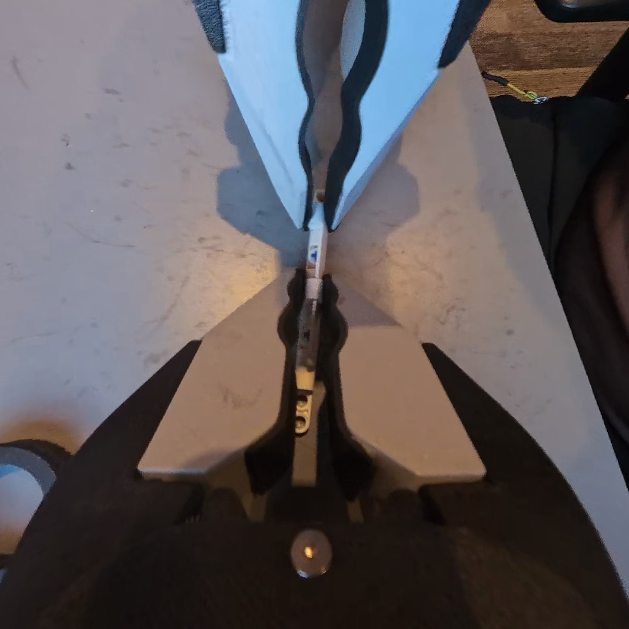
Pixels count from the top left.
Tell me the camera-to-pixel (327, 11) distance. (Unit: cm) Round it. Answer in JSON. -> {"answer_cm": 19}
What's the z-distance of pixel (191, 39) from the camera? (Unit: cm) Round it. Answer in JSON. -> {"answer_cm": 17}
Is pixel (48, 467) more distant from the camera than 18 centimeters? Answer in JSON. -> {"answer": false}
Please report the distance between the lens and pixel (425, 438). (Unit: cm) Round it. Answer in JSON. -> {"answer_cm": 7}
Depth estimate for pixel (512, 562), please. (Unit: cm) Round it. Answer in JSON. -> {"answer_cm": 5}
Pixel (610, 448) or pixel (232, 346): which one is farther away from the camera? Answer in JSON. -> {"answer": "pixel (610, 448)"}
